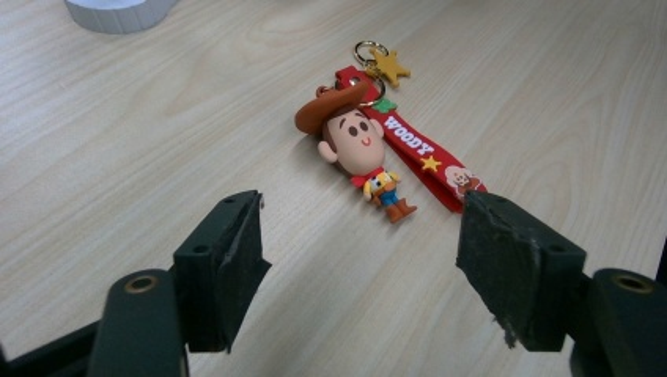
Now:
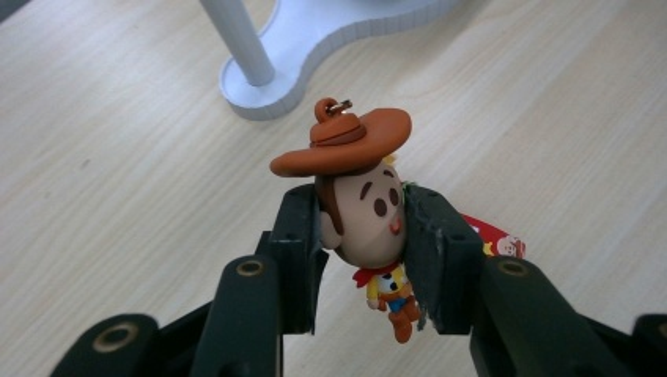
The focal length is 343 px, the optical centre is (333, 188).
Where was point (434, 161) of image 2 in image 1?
[300, 84]
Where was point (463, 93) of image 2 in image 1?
[330, 35]
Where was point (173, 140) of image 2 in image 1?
out of view
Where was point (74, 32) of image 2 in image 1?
out of view
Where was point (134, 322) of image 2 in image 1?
on the gripper
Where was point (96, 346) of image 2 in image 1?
on the gripper
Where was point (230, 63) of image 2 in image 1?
out of view
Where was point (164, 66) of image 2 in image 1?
out of view
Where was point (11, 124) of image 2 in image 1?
out of view
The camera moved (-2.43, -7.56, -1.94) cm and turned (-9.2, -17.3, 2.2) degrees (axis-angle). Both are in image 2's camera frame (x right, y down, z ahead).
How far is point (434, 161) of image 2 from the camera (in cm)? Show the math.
Same point in image 1: (300, 84)
Lens distortion: small
Corrected for the turn = (300, 84) rotated by (9.2, 17.3, -2.2) degrees = (401, 17)
Shift in y = 17 - 161 = -144 px
Pixels from centre = 17 - 188 = -171 px
Depth = (focal length * move down - pixels from centre * move ahead) / shift = (343 * (-7.56) - (-171) * (-1.94)) / (-144) = (-2593.08 - 331.74) / (-144) = -2924.82 / (-144) = 20.3 cm
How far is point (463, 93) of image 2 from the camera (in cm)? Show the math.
Same point in image 1: (330, 35)
Lens distortion: small
Corrected for the turn = (330, 35) rotated by (9.2, 17.3, -2.2) degrees = (434, -48)
Shift in y = -48 - 93 = -141 px
Pixels from centre = -48 - 188 = -236 px
Depth = (focal length * move down - pixels from centre * move ahead) / shift = (343 * (-7.56) - (-236) * (-1.94)) / (-141) = (-2593.08 - 457.84) / (-141) = -3050.92 / (-141) = 21.6 cm
